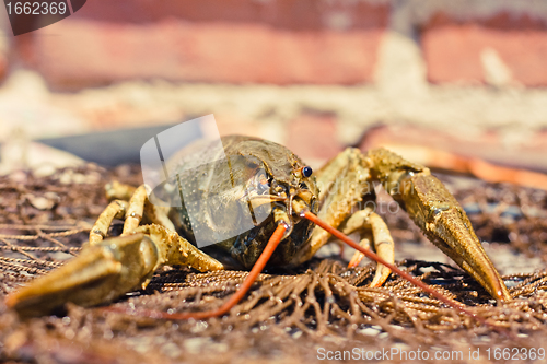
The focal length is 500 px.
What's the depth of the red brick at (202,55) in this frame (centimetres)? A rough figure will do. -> 32 centimetres
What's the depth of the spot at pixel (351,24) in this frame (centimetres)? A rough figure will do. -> 32 centimetres
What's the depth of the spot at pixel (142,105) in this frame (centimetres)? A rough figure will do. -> 32 centimetres
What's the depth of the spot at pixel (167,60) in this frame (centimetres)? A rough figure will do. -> 32 centimetres
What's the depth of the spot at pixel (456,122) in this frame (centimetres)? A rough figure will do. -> 32 centimetres
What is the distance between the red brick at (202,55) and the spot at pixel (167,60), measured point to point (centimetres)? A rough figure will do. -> 2 centimetres
